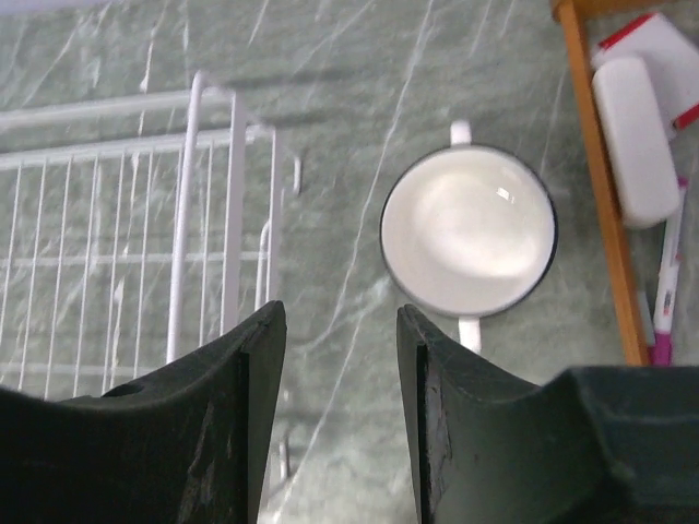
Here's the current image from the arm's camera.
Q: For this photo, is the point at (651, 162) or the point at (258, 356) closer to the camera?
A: point at (258, 356)
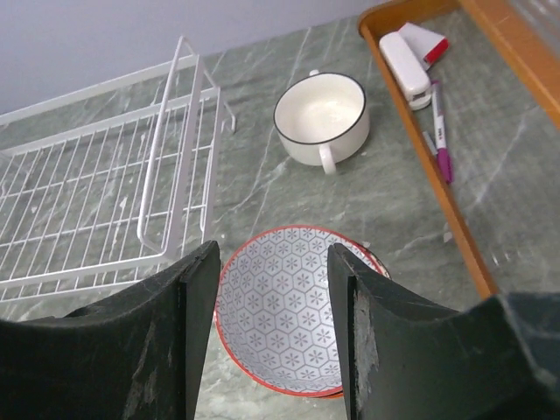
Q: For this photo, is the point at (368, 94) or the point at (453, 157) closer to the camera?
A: point at (453, 157)
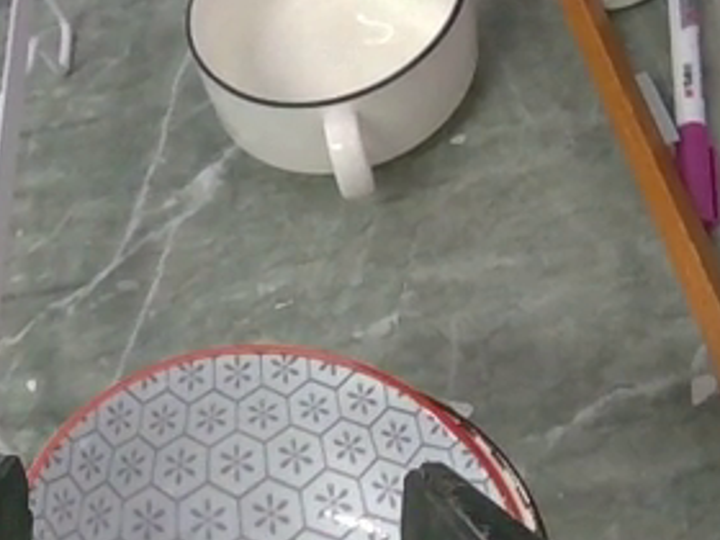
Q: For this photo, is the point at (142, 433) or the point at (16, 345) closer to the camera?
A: point at (142, 433)
